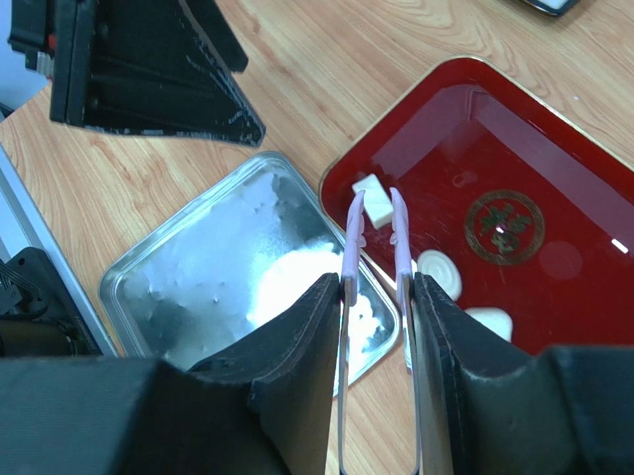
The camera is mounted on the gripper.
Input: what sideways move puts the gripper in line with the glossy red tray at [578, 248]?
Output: 14.0cm to the right.
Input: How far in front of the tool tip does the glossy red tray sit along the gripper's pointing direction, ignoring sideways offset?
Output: 9.6cm.
